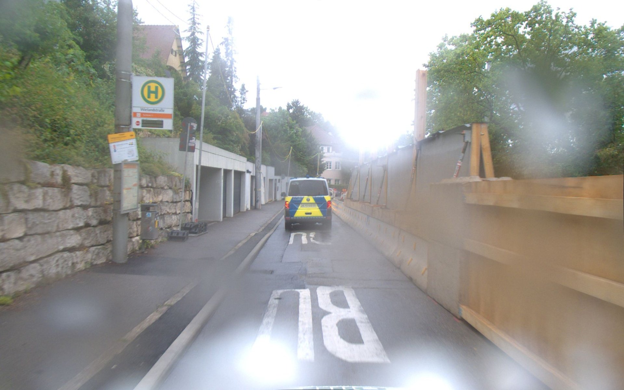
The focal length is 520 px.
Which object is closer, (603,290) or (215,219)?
(603,290)

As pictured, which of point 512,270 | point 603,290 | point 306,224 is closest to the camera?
point 603,290

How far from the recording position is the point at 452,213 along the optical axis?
679 cm

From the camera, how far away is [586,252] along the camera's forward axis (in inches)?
153

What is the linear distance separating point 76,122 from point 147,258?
3067 millimetres

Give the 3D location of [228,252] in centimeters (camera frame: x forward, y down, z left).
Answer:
(1146, 125, 194)

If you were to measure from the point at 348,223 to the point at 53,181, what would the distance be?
579 inches

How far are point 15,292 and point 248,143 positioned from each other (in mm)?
52204

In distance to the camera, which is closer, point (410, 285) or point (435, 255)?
point (435, 255)

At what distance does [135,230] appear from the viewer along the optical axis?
11261mm

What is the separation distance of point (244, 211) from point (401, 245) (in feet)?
64.9

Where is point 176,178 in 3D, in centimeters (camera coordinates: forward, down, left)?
(1543, -38, 412)

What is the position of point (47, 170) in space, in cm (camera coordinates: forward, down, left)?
(778, -30, 399)

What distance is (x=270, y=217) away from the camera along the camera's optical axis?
85.2 ft

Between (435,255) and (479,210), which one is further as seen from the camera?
(435,255)

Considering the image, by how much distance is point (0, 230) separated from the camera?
6307mm

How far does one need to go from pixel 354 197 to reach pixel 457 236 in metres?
17.6

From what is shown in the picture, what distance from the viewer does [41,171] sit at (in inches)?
300

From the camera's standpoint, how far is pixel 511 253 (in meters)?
5.02

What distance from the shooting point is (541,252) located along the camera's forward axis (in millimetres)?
4461

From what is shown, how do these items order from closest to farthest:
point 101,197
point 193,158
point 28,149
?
point 28,149 → point 101,197 → point 193,158

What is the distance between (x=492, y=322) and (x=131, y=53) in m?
7.54

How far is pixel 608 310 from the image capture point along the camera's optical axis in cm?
358
